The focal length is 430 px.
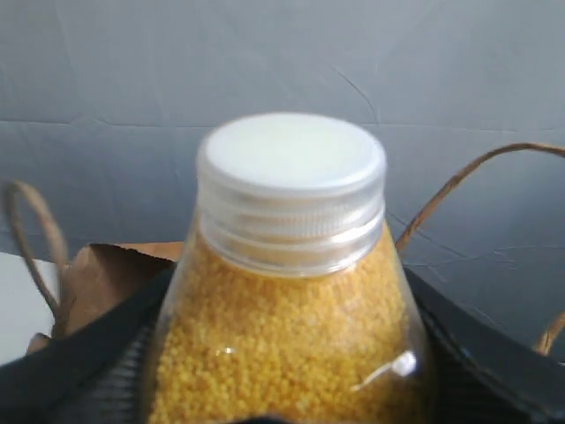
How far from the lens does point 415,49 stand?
65.2 cm

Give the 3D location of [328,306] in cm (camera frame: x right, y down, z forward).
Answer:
(0.9, 2.0, 8.0)

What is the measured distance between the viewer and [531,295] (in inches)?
31.99

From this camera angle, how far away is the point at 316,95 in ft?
2.328

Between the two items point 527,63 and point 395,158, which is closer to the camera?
point 527,63

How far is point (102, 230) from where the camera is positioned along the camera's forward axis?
2.983 feet

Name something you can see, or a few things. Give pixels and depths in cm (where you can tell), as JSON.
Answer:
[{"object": "twisted handles", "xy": [458, 181], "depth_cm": 73.0}, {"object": "yellow bottle", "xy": [287, 335]}]

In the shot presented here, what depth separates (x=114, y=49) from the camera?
2.382 feet

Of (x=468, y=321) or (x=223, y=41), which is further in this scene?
(x=223, y=41)

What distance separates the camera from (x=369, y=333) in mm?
80

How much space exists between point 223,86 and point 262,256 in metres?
0.676

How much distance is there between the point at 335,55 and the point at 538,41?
281mm

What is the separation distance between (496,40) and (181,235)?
64.6cm

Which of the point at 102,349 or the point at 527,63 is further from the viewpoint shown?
the point at 527,63

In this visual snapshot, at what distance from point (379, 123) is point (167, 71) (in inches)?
14.22

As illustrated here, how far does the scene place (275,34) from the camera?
67.8 cm

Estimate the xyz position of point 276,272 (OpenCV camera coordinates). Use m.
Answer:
(-0.001, 0.014, 0.082)

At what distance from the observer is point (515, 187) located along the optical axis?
2.369ft
